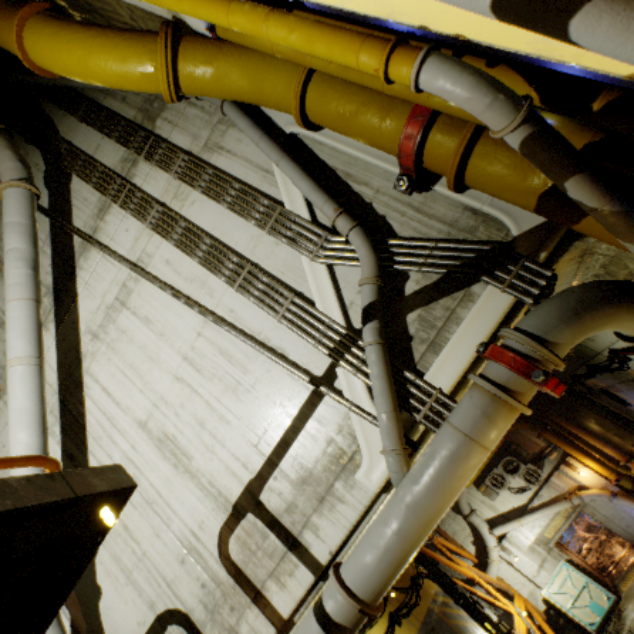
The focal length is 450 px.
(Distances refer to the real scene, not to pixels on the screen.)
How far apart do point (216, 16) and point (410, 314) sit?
369cm

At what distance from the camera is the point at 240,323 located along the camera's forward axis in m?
6.39

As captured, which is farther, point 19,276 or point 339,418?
point 19,276

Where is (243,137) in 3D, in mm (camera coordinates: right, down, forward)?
(-1153, -2755, 7001)

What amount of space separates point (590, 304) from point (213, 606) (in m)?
5.62

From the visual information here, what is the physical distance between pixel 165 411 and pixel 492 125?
5.48m

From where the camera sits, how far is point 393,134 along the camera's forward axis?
17.0ft

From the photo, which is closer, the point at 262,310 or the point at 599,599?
the point at 262,310

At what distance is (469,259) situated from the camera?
5297mm

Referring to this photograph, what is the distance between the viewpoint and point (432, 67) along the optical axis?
3340mm

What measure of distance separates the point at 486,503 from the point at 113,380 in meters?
19.2

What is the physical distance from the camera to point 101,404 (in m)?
7.09

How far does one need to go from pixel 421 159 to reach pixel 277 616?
18.4 feet

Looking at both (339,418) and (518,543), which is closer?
(339,418)

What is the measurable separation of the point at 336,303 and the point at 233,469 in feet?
8.60

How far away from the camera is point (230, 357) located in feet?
20.8

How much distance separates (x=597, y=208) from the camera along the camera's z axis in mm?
3756

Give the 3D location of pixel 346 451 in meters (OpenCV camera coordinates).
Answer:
(0.33, 1.63, 5.50)

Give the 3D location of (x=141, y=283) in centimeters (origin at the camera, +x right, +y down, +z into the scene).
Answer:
(-291, -55, 725)

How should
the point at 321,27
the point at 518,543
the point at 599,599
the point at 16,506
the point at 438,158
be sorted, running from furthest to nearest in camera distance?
the point at 518,543
the point at 599,599
the point at 438,158
the point at 321,27
the point at 16,506

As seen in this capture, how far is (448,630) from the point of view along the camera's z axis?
13.2m

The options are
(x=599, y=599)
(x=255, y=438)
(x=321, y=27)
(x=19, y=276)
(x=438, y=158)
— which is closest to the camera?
(x=321, y=27)

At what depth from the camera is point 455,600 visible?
15156mm
